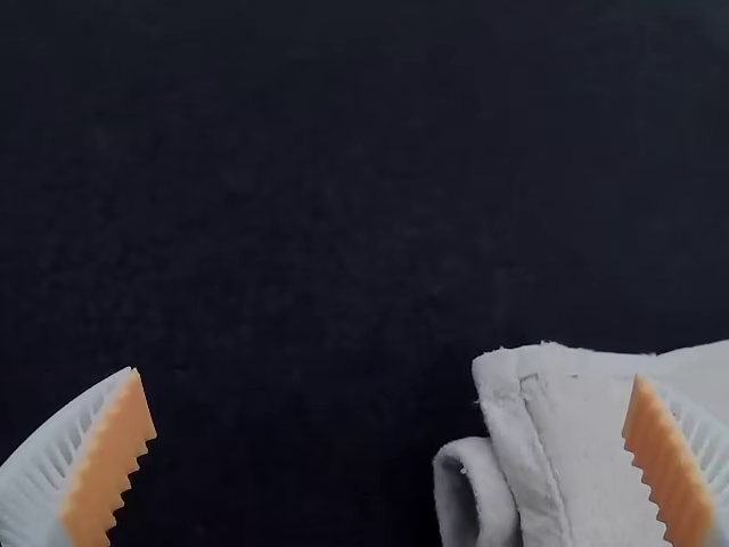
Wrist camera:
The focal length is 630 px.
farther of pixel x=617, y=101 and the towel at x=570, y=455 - Pixel x=617, y=101.
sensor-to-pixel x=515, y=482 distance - 16.1cm.
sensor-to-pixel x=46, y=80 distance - 22.5cm.
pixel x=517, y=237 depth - 25.5cm.
